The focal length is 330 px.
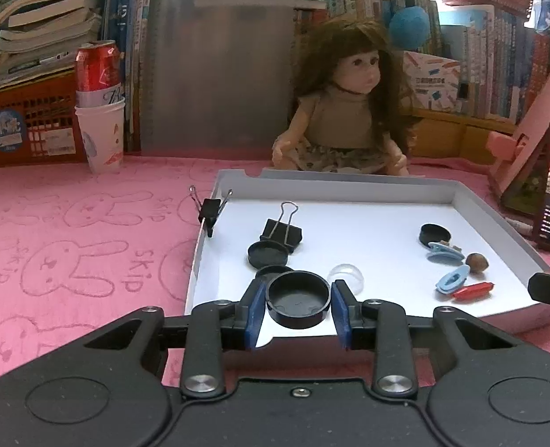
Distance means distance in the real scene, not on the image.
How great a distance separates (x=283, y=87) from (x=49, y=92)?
0.376 meters

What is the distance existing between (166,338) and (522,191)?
467 mm

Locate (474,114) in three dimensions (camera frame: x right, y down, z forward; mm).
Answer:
(366, -199, 505)

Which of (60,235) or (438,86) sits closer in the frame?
(60,235)

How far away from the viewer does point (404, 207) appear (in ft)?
1.219

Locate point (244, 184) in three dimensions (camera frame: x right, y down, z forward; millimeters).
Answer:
(-34, -43, 361)

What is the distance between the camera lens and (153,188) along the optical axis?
0.387 metres

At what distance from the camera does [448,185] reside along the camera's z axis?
37.6 cm

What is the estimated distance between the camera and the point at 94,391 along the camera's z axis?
0.054 metres

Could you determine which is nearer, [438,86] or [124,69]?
[124,69]

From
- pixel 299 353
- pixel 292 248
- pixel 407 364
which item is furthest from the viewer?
pixel 292 248

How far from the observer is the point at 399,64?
0.403 metres

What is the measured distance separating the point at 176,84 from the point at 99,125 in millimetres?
134

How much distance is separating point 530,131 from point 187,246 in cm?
47.1

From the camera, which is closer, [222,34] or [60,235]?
[60,235]

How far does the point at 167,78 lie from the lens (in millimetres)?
446

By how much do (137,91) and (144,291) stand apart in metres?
0.343

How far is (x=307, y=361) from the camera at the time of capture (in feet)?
0.594

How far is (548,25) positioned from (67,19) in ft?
2.997

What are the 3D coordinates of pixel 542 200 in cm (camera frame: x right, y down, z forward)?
(31.7, -2.4, 29.8)

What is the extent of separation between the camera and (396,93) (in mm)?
409

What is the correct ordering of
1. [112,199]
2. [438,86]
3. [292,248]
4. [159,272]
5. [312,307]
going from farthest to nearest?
[438,86] > [112,199] > [292,248] > [159,272] > [312,307]

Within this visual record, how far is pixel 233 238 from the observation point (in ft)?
0.976
